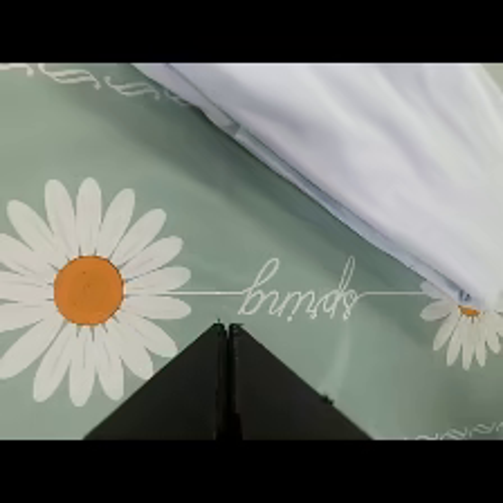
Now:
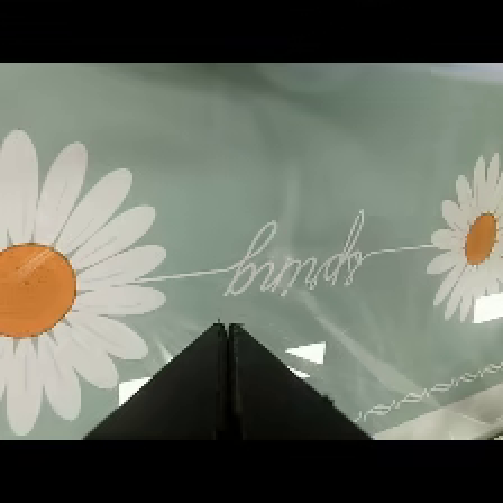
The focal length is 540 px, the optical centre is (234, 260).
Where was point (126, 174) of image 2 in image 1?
[162, 212]
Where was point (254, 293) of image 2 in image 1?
[263, 315]
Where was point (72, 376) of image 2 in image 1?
[118, 363]
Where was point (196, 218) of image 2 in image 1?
[214, 250]
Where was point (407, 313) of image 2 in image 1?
[407, 352]
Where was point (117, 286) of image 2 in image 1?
[154, 295]
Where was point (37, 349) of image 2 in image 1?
[93, 336]
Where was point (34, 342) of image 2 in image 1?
[92, 331]
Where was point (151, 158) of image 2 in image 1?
[180, 203]
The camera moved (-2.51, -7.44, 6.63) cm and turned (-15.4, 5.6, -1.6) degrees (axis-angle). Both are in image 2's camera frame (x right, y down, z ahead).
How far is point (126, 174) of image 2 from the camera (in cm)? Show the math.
In image 1: (162, 212)
Lens distortion: small
With the camera's turn undone = (162, 212) rotated by (15.4, -5.6, 1.6) degrees = (104, 53)
Disparity in y = 53 - 174 = -121 px
Pixels from centre = 53 - 260 = -207 px
Depth = (focal length * move down - pixels from centre * move ahead) / disparity = (540 * (-7.44) - (-207) * 6.63) / (-121) = (-4017.6 - (-1372.41)) / (-121) = -2645.19 / (-121) = 21.9 cm
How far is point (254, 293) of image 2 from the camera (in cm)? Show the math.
In image 1: (263, 315)
Lens distortion: small
With the camera's turn undone = (263, 315) rotated by (15.4, -5.6, 1.6) degrees = (210, 169)
Disparity in y = 169 - 293 = -124 px
Pixels from centre = 169 - 260 = -91 px
Depth = (focal length * move down - pixels from centre * move ahead) / disparity = (540 * (-7.44) - (-91) * 6.63) / (-124) = (-4017.6 - (-603.33)) / (-124) = -3414.27 / (-124) = 27.5 cm
